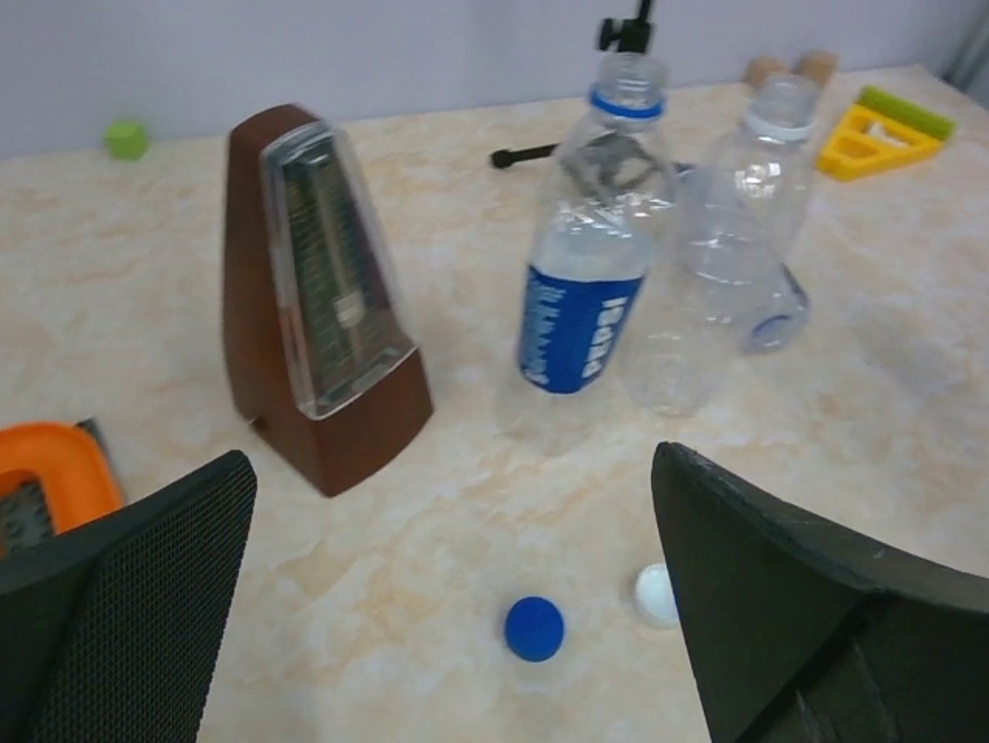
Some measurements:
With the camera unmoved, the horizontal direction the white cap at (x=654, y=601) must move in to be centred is left.
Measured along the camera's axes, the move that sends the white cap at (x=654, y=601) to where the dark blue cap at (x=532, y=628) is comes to 6 cm left, 1 cm down and 1 cm back.
